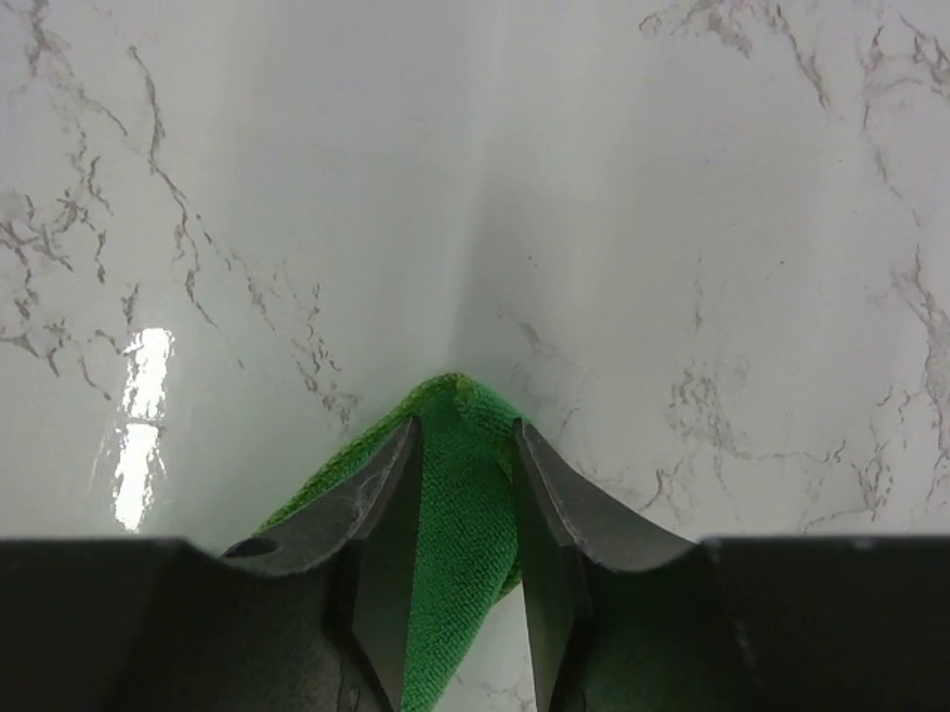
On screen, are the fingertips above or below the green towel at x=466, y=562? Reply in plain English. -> In the image, the fingertips are above the green towel at x=466, y=562.
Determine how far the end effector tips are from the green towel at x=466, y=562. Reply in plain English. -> 4 centimeters, roughly.
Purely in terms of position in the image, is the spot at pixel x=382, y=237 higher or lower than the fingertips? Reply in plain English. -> The spot at pixel x=382, y=237 is higher in the image.
